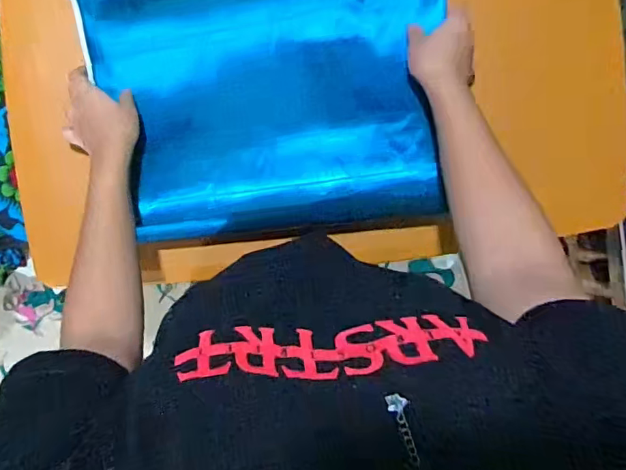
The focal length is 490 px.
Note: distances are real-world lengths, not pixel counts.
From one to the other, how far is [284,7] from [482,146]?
0.274 meters

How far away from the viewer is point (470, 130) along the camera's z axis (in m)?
0.489

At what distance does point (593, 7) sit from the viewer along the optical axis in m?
0.661

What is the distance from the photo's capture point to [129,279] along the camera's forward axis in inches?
17.11

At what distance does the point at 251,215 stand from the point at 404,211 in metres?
0.159

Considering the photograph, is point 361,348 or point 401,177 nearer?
point 361,348

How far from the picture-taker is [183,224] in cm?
52.2

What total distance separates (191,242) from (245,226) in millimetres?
63

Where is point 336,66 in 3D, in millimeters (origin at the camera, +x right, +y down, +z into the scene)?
(23, -197, 573)

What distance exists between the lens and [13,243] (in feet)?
2.210

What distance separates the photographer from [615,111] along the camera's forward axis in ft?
2.203

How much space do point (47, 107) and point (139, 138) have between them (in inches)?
5.81

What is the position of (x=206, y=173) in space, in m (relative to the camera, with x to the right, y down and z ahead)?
(-0.120, -0.069, 0.534)

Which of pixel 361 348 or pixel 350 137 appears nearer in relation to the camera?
pixel 361 348

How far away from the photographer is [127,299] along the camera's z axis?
41.9cm

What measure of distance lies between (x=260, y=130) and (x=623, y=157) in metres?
0.452

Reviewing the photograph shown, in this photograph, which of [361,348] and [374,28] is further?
[374,28]

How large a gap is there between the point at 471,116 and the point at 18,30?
0.528 m

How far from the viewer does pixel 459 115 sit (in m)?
0.494

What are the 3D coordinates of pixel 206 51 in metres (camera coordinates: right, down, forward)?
(-0.129, -0.220, 0.563)

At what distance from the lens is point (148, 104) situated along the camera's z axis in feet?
1.815
